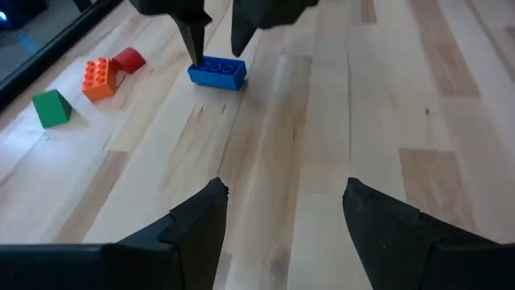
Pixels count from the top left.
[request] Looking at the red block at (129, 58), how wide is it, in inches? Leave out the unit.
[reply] 1.4
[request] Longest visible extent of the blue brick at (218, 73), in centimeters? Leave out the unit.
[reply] 7.0
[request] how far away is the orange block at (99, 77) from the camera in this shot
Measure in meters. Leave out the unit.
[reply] 0.329
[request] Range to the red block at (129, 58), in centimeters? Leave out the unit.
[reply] 36.4
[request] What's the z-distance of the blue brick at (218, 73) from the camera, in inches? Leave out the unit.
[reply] 12.0
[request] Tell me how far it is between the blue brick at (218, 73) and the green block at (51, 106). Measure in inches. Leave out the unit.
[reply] 8.2
